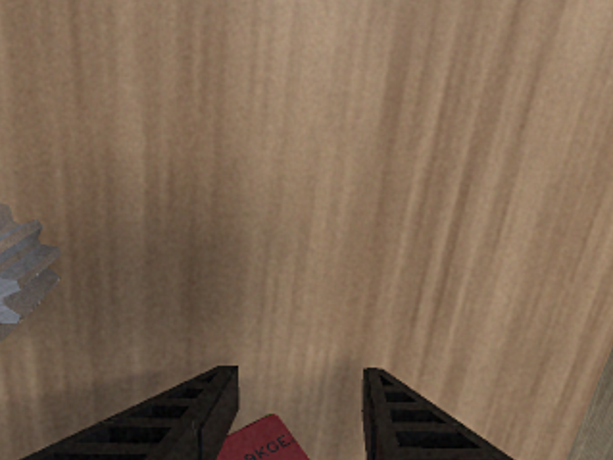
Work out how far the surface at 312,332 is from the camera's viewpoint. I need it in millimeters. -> 138 millimeters
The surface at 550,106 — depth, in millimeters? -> 122 millimeters
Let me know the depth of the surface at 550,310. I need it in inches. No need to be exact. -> 6 inches
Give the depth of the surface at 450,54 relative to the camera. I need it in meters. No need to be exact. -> 0.11 meters
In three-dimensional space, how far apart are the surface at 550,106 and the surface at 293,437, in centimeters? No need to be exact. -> 14 centimeters
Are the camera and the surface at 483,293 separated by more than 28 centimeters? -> no
